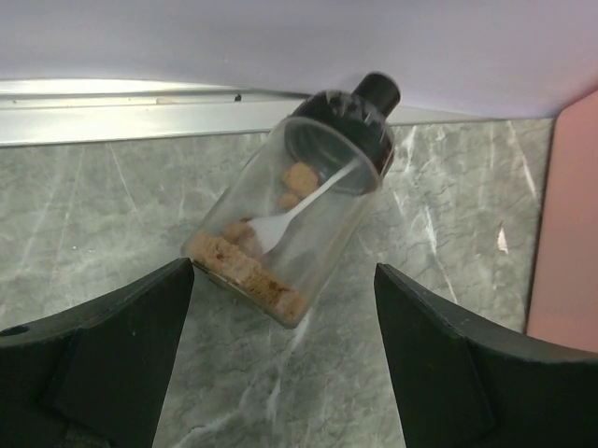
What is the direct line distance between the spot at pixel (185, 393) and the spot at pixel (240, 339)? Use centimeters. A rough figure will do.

4

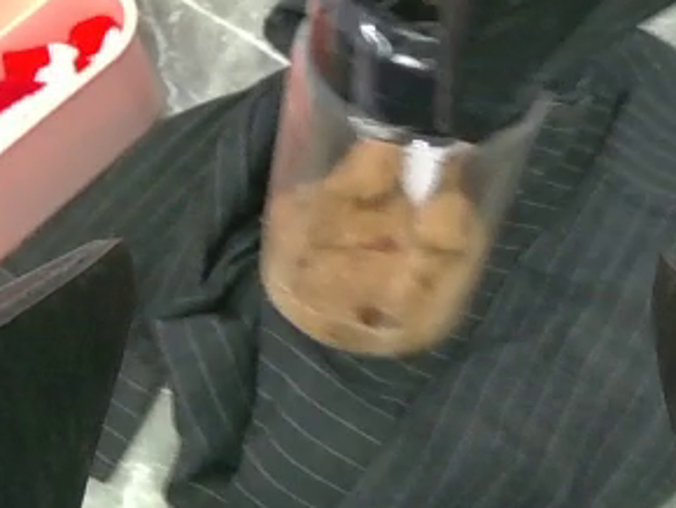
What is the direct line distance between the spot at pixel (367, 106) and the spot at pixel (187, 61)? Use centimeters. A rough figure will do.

33

